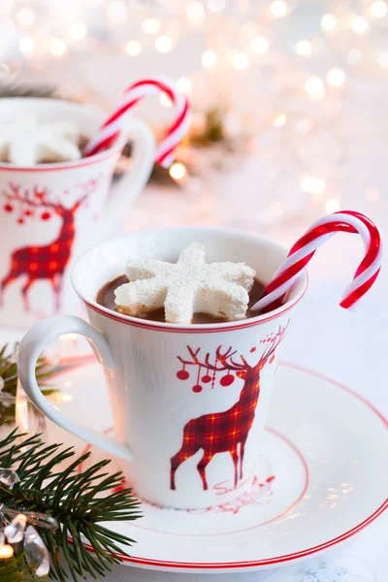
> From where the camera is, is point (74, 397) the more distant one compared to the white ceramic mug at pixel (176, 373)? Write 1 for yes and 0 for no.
1
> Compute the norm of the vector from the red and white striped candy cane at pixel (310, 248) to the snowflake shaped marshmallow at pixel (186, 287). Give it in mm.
About 49 mm.
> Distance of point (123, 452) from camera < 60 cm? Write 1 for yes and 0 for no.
1
